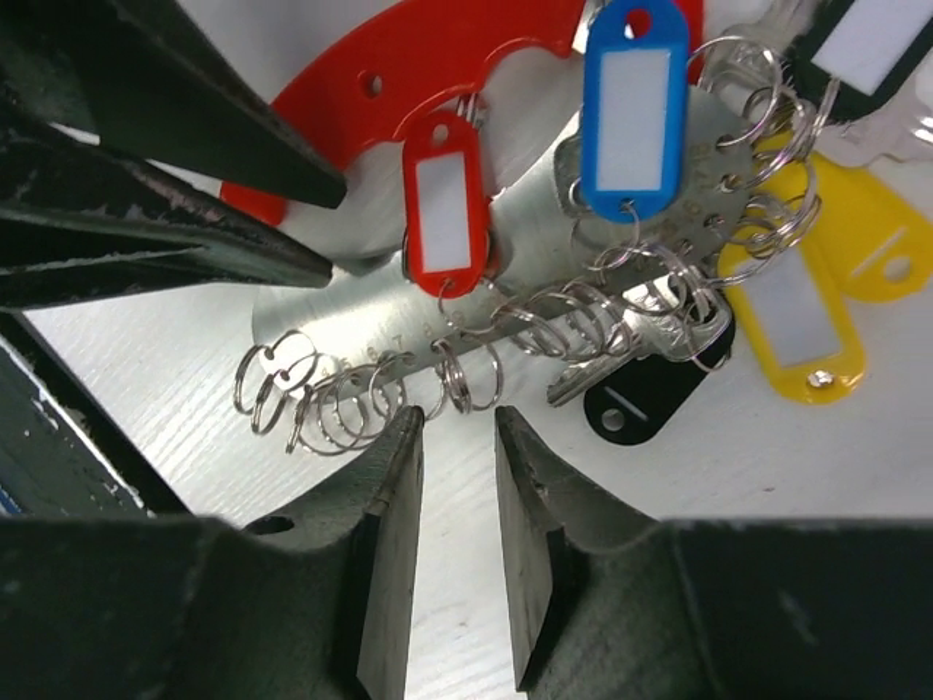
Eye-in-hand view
If you cut out the red tag at pixel column 442, row 204 and the black tag at pixel column 642, row 401 and pasted them in a row keeping their left-to-right order, which would be leftmost, the black tag at pixel column 642, row 401 or the red tag at pixel column 442, row 204?
The red tag.
Scanning this photo from bottom to top, which do you reach first, the black tag at pixel column 642, row 401 or the red tag at pixel column 442, row 204?
The black tag.
If the gripper were lined up over the red tag at pixel column 442, row 204 but meant to reach the black tag at pixel column 642, row 401, which way should it shift in the image, right or left?
Right.
